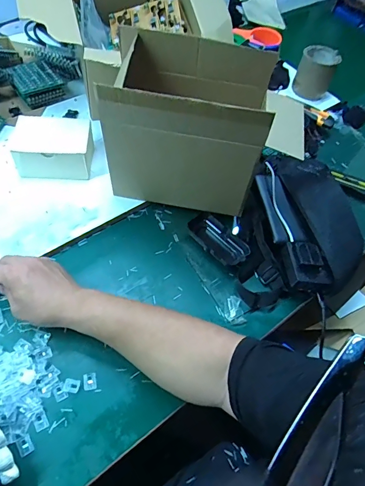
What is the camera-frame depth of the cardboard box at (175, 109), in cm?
56.9
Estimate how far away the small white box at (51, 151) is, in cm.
63.9
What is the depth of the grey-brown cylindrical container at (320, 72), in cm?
83.1
